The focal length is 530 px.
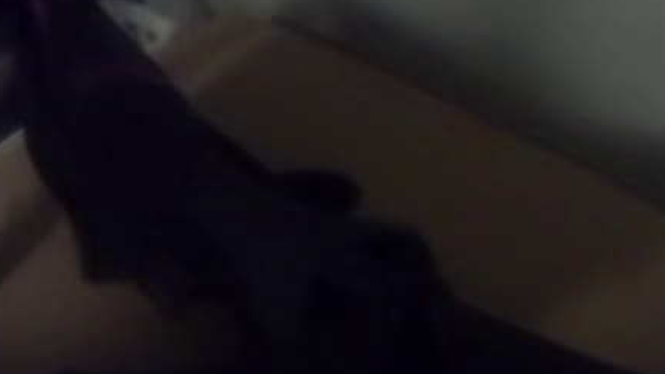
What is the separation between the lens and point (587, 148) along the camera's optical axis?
70.9 centimetres

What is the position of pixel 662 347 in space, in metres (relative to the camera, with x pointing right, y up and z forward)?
(0.313, -0.161, 0.418)

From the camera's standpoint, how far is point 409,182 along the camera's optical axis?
2.022 feet

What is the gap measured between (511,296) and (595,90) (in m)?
0.338

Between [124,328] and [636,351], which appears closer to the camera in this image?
[636,351]

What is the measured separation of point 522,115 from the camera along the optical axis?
0.773 m

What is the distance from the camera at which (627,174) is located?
679 mm

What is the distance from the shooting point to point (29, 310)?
0.545 metres

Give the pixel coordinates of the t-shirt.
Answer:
[189,185]

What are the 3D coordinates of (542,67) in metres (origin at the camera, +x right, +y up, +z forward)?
(0.295, 0.171, 0.690)

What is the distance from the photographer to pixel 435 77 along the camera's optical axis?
86.8cm

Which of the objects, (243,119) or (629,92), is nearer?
(629,92)

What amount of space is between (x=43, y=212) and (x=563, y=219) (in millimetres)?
677

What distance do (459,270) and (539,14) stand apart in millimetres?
373

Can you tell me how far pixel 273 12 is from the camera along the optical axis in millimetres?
1124

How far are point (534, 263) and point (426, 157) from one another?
7.76 inches

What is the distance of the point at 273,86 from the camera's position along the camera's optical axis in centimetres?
78.4
